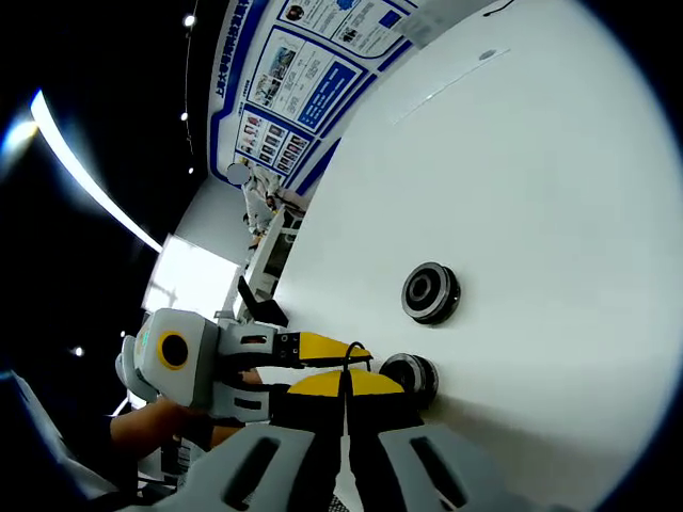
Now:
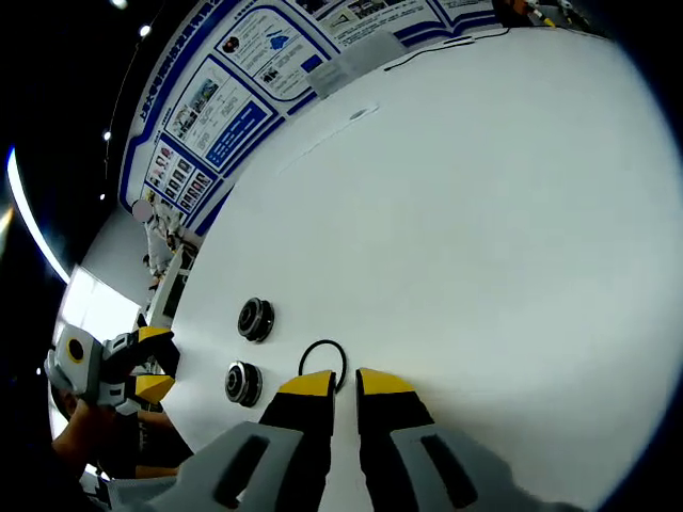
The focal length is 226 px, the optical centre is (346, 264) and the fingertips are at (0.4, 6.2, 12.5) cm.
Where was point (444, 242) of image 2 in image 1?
out of view
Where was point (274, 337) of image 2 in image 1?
[460, 319]
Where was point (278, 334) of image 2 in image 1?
[465, 315]
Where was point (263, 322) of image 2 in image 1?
[449, 300]
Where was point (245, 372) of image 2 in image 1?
[421, 373]
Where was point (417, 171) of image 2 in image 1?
out of view
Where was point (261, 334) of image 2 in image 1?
[443, 315]
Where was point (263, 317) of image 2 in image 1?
[450, 292]
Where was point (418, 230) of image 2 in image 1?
out of view
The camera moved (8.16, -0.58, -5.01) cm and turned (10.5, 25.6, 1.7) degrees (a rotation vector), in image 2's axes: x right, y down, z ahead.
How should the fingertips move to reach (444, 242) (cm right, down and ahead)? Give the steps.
In image 1: out of view, so can't triangulate
Estimated depth ≈ 13.5 cm
Right of the camera ≈ 6.3 cm
Down from the camera ≈ -1.4 cm
From the fingertips = (right, down, depth) - fingertips = (6.3, -1.4, 13.5) - (0.4, 6.2, 12.5) = (5.9, -7.6, 1.0) cm
Between the fingers? no
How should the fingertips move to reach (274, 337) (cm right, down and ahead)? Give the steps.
In image 1: (460, 319)
Lens distortion: too large to triangulate
Estimated depth ≈ 19.2 cm
Right of the camera ≈ -6.5 cm
Down from the camera ≈ 6.7 cm
From the fingertips = (right, down, depth) - fingertips = (-6.5, 6.7, 19.2) - (0.4, 6.2, 12.5) = (-6.9, 0.5, 6.7) cm
Between the fingers? no
